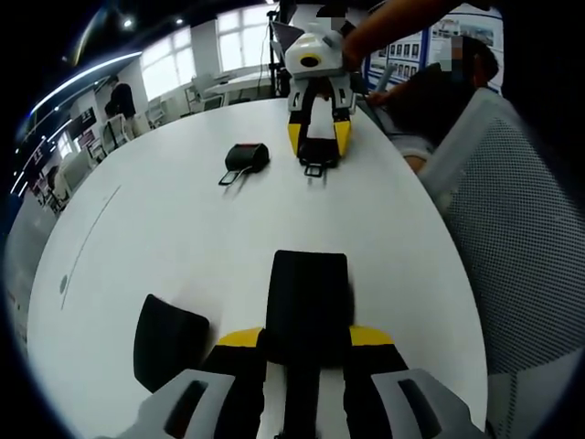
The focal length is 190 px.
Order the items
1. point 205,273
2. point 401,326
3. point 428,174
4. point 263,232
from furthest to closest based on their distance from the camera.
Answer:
point 428,174 → point 263,232 → point 205,273 → point 401,326

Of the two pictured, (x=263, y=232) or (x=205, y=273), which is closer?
(x=205, y=273)

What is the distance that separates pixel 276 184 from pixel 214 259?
112mm

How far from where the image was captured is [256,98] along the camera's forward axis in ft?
6.372

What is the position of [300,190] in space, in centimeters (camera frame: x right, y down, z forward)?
(-0.1, -4.8, 21.1)

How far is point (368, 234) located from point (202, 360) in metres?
0.175

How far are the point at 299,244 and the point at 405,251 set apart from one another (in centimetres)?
9.6

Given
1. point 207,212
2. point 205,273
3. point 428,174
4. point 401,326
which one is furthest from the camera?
point 428,174

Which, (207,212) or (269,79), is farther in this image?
(269,79)

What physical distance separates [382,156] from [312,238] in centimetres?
18.8

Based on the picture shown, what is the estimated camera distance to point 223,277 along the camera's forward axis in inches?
5.84

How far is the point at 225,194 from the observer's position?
214 mm

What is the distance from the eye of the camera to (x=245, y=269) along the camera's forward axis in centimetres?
15.3

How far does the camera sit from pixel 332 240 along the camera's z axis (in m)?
0.168

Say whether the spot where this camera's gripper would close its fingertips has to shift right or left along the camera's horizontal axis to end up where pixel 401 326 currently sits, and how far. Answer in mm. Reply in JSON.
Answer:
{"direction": "right", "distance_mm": 70}

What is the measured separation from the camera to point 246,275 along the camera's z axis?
5.88 inches

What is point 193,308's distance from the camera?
0.429ft

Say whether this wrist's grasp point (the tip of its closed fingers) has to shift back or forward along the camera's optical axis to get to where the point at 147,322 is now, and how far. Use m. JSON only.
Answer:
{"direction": "back", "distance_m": 0.022}

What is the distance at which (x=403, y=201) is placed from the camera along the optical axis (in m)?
0.196

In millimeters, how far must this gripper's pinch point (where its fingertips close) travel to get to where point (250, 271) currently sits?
64

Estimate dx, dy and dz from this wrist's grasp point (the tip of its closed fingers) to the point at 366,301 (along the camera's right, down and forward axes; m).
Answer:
(0.044, -0.008, 0.017)

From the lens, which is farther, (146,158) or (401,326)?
(146,158)

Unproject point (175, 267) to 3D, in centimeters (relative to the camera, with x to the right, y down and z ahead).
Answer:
(-12.0, 3.2, 15.4)

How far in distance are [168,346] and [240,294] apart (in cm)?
7.0

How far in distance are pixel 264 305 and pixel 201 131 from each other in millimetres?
447

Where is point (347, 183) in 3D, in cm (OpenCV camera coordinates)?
(5.4, -5.9, 21.7)

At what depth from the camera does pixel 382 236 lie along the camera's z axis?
168mm
